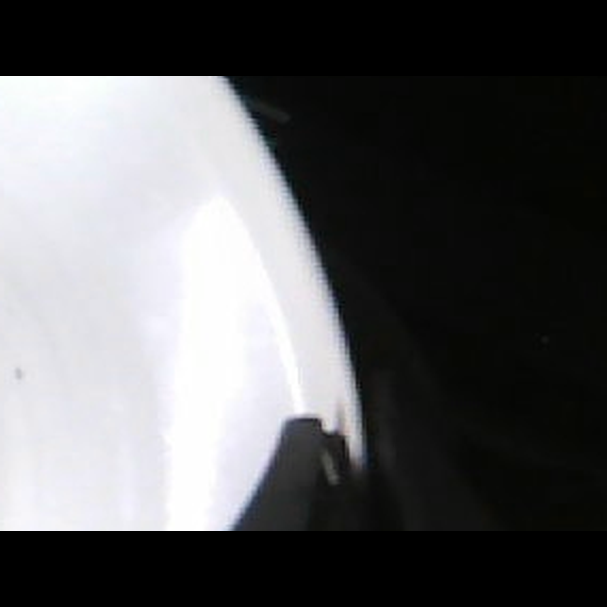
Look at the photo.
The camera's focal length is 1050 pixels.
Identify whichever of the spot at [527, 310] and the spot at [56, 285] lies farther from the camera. the spot at [527, 310]
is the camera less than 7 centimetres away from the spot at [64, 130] no
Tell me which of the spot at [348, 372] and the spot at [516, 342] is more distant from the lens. the spot at [516, 342]
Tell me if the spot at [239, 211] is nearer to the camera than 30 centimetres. yes
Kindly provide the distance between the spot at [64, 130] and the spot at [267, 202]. 3.4 centimetres
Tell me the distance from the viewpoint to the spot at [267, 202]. 13.0 centimetres
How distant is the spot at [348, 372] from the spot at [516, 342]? 8.6 centimetres
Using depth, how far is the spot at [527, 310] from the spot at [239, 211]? 8.2 centimetres
